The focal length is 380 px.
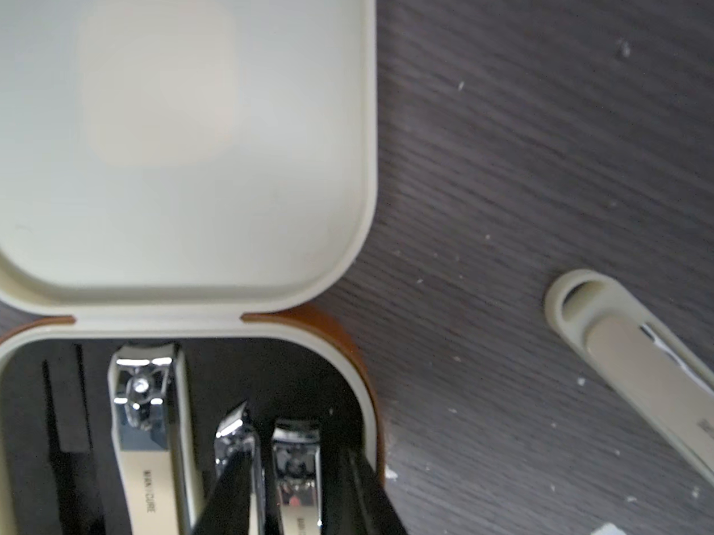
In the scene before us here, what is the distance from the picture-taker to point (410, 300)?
111 millimetres

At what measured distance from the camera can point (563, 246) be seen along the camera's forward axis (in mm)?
111

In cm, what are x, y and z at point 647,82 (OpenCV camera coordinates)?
(7.2, -4.4, 10.4)

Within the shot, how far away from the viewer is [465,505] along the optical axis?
0.127 metres

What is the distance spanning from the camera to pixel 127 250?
0.096 meters

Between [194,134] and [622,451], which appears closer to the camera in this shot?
[194,134]

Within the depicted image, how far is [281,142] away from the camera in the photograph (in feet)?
0.312

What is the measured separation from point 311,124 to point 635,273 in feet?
0.313

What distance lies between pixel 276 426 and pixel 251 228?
0.048 metres

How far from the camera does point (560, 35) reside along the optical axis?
0.099 metres

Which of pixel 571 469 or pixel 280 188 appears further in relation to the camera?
pixel 571 469

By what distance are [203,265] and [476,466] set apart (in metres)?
0.099

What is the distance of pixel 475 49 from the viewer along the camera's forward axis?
98 millimetres

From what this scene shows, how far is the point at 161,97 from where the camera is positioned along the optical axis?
0.090 m

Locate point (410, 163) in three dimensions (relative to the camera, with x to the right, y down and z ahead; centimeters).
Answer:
(1.3, -2.6, 10.2)

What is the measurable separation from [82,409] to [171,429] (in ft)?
0.081

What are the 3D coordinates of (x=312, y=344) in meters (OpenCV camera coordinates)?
(-0.011, 0.017, 0.092)

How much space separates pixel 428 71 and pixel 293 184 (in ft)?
0.143

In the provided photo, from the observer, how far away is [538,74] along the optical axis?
0.331 feet

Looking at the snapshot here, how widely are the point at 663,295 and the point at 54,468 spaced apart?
17.2cm
